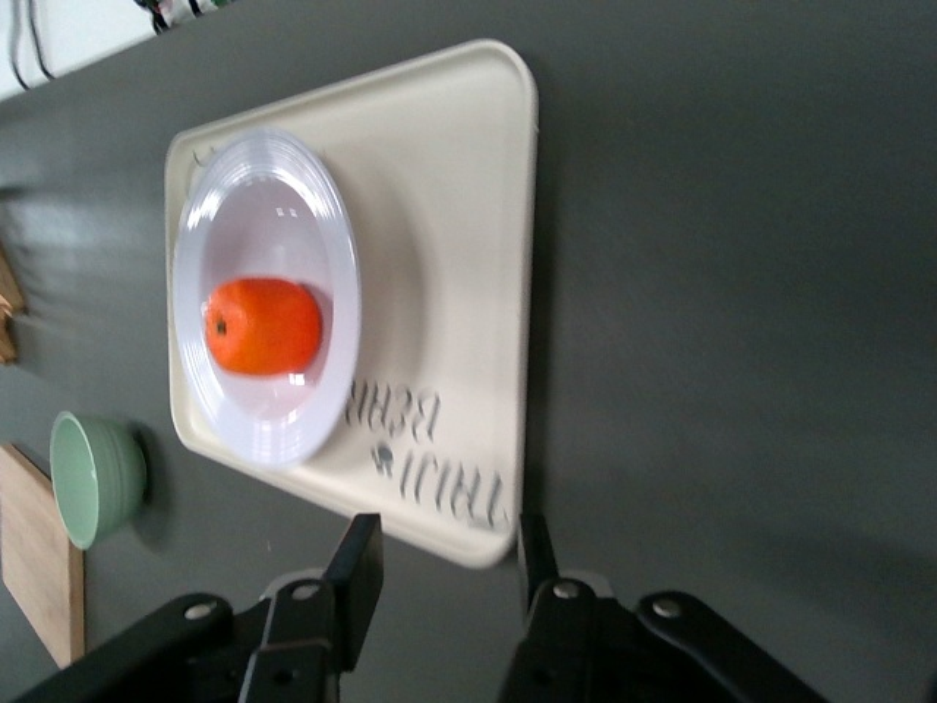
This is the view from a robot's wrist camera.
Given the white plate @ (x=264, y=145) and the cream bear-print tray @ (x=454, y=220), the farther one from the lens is the white plate.
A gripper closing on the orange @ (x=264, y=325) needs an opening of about 2.8 inches.
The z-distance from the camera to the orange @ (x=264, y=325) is 13.5 inches.
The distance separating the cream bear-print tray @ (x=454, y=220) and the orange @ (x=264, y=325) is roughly 5.3 inches.
